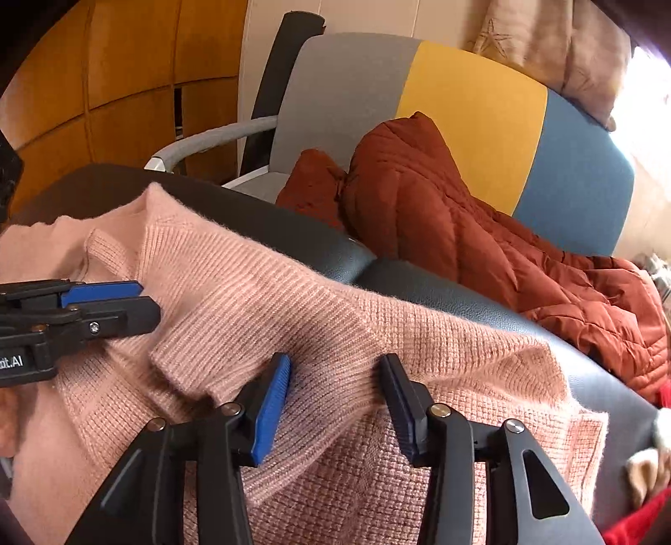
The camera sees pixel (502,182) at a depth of 50.1 cm.
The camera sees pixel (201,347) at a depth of 10.4 cm.
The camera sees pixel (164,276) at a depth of 12.6 cm.
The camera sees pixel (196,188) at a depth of 26.3 cm.
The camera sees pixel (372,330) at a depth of 12.3 cm.
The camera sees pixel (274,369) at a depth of 9.8 cm.
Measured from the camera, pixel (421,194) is 35.1 cm away.
